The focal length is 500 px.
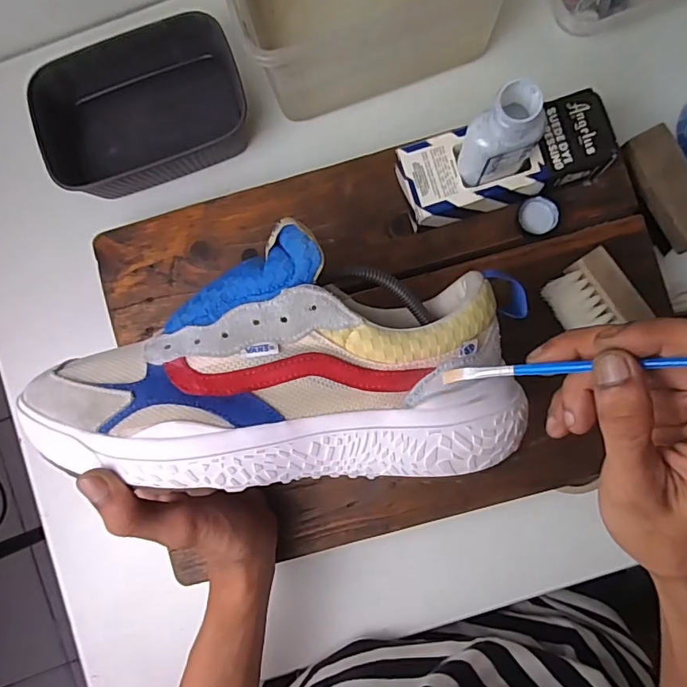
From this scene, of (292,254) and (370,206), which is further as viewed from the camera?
(370,206)

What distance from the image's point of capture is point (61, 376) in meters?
0.292

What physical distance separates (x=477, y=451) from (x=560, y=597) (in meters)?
0.297

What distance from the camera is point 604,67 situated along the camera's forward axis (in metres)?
0.434

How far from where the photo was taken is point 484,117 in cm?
30.3

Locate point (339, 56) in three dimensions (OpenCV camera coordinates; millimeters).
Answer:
(-3, -227, 404)

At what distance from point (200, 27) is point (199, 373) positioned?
0.311m

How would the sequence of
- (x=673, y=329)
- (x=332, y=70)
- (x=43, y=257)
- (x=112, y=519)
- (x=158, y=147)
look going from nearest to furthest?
1. (x=673, y=329)
2. (x=112, y=519)
3. (x=332, y=70)
4. (x=158, y=147)
5. (x=43, y=257)

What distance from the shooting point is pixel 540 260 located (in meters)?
0.377

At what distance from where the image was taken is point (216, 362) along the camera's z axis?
27.0cm

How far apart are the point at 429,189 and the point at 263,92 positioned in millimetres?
190

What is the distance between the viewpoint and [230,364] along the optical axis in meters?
0.270

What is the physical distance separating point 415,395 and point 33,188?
48.7cm

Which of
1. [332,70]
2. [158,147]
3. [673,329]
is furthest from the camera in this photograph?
[158,147]

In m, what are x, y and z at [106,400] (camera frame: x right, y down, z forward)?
(-0.128, 0.031, 0.269)

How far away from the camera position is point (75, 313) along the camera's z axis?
1.776ft

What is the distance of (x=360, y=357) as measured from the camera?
276 millimetres

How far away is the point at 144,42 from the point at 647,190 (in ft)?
1.383

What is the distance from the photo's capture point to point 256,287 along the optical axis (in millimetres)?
276

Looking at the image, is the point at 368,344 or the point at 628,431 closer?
the point at 628,431

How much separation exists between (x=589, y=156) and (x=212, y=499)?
0.336 metres

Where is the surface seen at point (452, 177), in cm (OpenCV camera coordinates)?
(7.7, -11.6, 35.3)

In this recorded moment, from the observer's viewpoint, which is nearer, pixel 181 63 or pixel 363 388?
pixel 363 388
